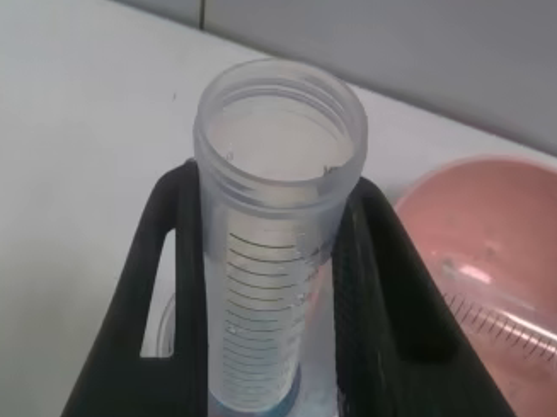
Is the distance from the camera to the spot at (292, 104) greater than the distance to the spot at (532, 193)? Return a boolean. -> False
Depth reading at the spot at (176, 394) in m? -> 0.07 metres.
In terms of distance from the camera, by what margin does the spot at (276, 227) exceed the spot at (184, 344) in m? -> 0.03 metres.
